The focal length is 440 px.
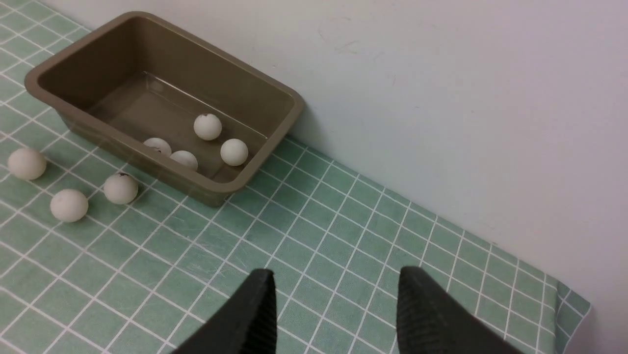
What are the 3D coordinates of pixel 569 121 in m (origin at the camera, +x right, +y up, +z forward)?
(0.293, 0.075, 0.533)

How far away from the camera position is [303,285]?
58.3 centimetres

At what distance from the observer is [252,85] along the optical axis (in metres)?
0.668

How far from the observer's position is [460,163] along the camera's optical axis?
2.100 feet

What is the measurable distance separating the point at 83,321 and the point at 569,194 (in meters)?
0.617

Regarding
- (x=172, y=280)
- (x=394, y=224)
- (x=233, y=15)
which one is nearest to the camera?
(x=172, y=280)

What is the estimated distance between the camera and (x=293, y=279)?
585mm

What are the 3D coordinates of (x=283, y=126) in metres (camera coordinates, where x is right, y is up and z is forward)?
(-0.055, 0.080, 0.613)

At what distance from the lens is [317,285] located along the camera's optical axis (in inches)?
23.19

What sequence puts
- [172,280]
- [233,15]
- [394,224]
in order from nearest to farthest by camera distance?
1. [172,280]
2. [233,15]
3. [394,224]

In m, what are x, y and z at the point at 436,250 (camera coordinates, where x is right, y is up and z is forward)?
(0.173, -0.101, 0.682)

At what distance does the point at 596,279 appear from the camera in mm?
685

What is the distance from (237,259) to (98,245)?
6.51 inches

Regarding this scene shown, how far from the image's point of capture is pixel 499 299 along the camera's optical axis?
661mm

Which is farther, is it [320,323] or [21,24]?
[21,24]

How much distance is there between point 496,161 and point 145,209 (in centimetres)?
47.5

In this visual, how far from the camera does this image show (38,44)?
703mm

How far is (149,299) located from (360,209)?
1.065 feet

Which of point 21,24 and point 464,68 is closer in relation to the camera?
point 464,68

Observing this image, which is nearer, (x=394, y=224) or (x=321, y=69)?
(x=321, y=69)

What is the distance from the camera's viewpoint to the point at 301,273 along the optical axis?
0.593 m

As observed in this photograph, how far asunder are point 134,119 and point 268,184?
22.1cm

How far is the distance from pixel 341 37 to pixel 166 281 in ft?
1.232
